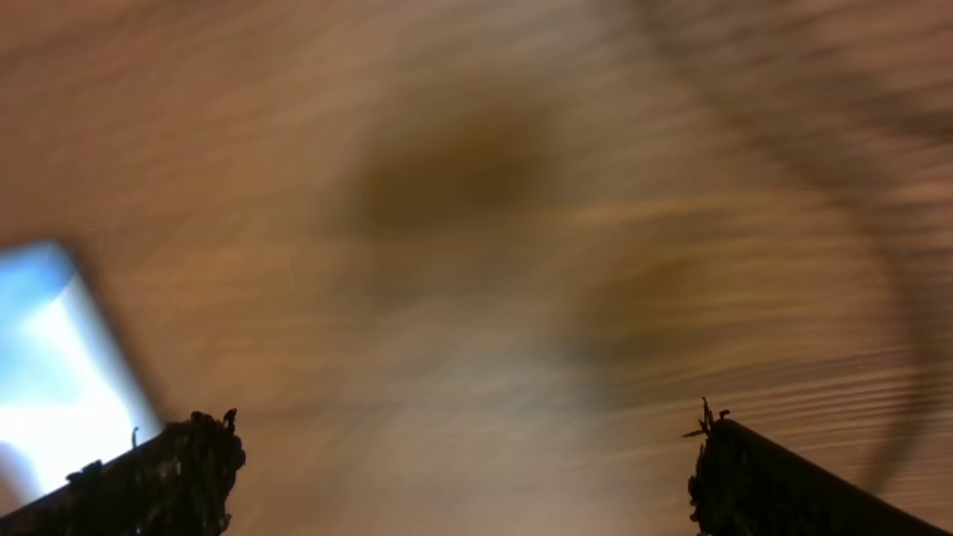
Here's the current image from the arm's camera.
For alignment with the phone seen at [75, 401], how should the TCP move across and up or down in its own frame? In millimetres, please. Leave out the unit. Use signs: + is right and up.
(-173, -69)
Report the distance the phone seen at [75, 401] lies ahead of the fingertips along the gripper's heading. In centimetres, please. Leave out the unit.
9.2
